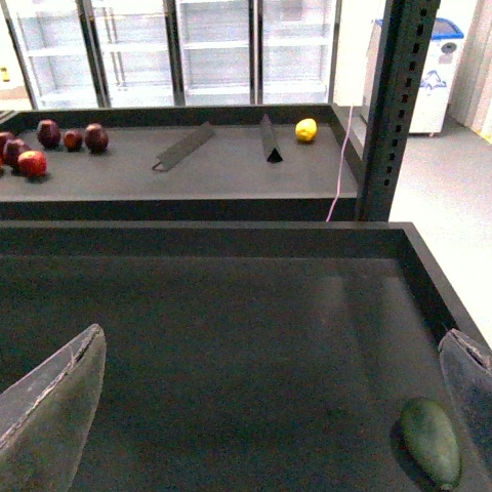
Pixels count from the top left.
wrist-cam end effector alignment to the green avocado-like fruit at (431,442) ... 20.2 centimetres right, then 33.5 centimetres down
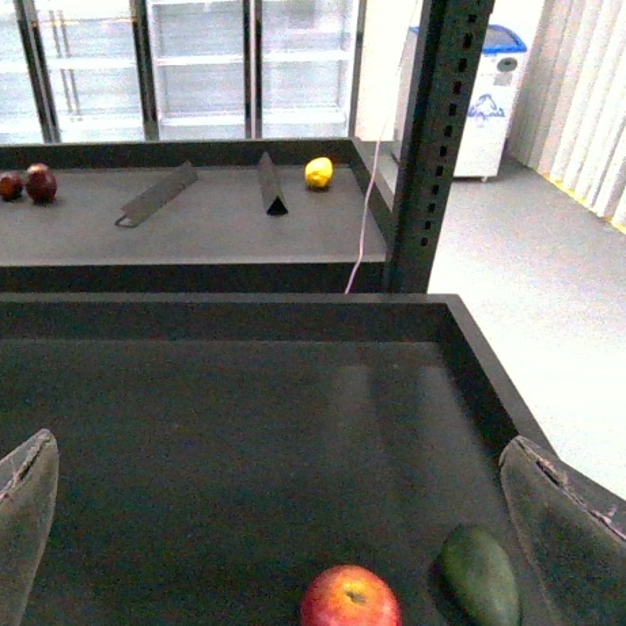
wrist-cam end effector alignment to the apple at (351,611) ... 8.0 centimetres right, then 31.9 centimetres down
